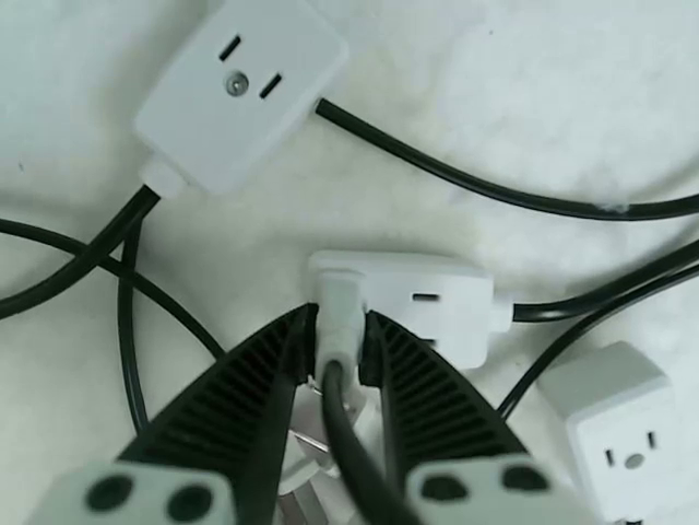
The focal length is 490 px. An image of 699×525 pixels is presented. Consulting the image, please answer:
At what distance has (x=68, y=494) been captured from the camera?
70 mm

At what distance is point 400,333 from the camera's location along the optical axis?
12.0cm

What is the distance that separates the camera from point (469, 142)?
5.14 inches

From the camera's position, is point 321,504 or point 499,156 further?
point 321,504

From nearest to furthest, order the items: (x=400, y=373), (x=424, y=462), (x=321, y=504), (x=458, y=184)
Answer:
1. (x=424, y=462)
2. (x=400, y=373)
3. (x=458, y=184)
4. (x=321, y=504)

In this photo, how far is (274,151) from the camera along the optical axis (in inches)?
5.03

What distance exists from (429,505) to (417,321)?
72 mm

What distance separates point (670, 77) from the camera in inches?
5.06

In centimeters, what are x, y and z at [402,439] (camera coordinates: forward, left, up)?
(8.9, -0.7, -3.2)

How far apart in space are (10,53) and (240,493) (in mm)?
117

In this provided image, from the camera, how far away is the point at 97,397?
5.68 inches

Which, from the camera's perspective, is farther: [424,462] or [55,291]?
[55,291]

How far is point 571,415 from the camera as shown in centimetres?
13.8

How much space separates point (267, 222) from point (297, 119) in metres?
0.03

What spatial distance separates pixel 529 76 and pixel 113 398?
0.480 ft

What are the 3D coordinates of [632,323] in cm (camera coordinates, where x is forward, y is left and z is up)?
(15.0, -8.2, -1.8)

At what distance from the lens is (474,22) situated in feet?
0.40

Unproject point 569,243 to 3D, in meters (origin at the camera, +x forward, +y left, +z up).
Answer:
(0.140, -0.059, 0.006)

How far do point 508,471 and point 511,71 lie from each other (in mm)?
96

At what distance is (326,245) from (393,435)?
6.2cm

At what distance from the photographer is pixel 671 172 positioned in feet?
0.44

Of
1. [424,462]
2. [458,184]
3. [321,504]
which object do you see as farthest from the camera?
[321,504]

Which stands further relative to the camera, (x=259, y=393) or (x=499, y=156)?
(x=499, y=156)
